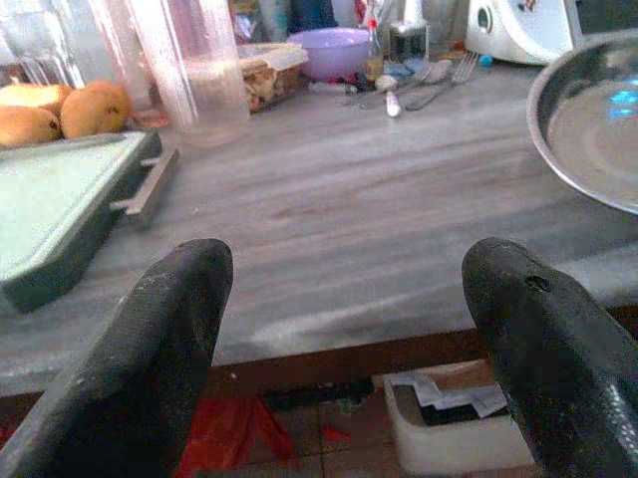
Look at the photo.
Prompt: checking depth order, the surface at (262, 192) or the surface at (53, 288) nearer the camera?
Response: the surface at (53, 288)

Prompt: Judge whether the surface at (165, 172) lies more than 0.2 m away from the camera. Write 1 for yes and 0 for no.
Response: 1

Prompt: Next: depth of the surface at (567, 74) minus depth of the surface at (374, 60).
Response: around -0.299 m

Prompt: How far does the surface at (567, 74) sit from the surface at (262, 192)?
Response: around 0.223 m

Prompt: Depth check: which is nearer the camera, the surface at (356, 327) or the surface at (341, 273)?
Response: the surface at (356, 327)

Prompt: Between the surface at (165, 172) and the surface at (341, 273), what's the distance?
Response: around 0.210 m

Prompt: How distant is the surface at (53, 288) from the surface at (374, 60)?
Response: around 0.489 m

